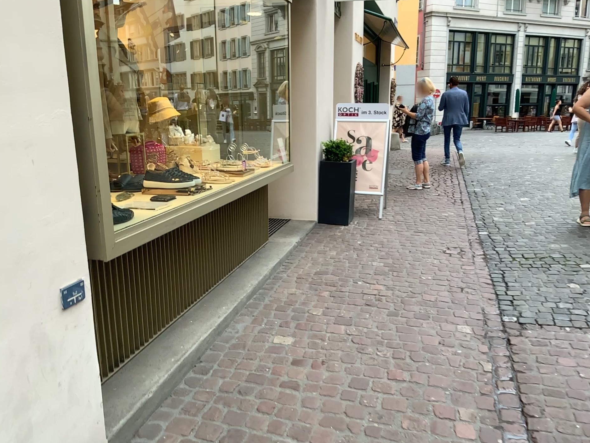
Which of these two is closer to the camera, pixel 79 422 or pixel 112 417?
pixel 79 422

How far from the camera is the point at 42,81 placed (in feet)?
4.97

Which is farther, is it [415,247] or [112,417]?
[415,247]

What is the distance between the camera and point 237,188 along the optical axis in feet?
10.2

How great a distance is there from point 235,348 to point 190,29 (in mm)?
2918

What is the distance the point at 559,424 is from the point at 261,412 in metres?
1.30

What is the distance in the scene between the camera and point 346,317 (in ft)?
10.6

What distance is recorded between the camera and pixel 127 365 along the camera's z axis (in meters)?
2.46

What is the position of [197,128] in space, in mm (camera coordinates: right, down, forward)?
(-878, -836, 4541)

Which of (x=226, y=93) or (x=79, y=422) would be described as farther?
(x=226, y=93)

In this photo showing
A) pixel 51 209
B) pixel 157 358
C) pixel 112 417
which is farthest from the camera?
pixel 157 358

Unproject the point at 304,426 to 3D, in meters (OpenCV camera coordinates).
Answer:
(0.04, 0.88, 2.16)

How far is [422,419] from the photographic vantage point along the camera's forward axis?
7.30 ft

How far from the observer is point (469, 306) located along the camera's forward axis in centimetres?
342

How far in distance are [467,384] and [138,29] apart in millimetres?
2975

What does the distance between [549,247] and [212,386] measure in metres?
3.60

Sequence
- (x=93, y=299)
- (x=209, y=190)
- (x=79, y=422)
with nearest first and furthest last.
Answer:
1. (x=79, y=422)
2. (x=93, y=299)
3. (x=209, y=190)

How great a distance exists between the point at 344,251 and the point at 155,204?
8.12ft

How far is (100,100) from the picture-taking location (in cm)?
179

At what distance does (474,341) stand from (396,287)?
0.90 metres

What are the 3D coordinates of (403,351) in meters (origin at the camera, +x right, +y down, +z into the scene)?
(0.61, 0.72, 2.81)

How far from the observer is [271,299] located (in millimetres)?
3510

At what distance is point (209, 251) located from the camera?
3399 mm
